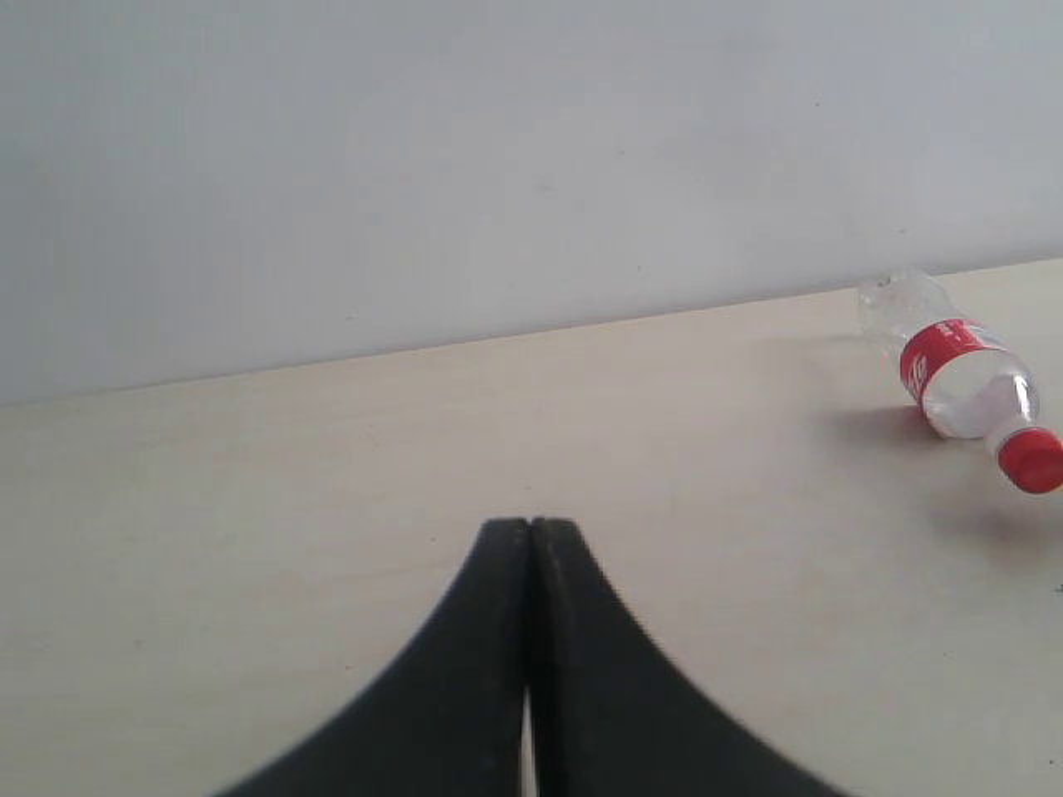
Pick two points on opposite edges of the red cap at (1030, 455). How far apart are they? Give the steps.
Actual span ~ 3.1 cm
Edge pixels: (1030, 429), (1030, 492)
Span in the image = 492 - 429 = 63 px
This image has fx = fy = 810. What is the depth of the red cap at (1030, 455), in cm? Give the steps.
Distance = focal length * actual span / span in the image = 810 * 3.1 / 63 = 39.9 cm
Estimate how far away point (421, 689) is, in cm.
7.3
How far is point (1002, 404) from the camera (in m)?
0.46
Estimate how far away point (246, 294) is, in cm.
66.0
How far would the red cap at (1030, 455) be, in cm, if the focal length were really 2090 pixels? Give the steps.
Distance = focal length * actual span / span in the image = 2090 * 3.1 / 63 = 102.8 cm
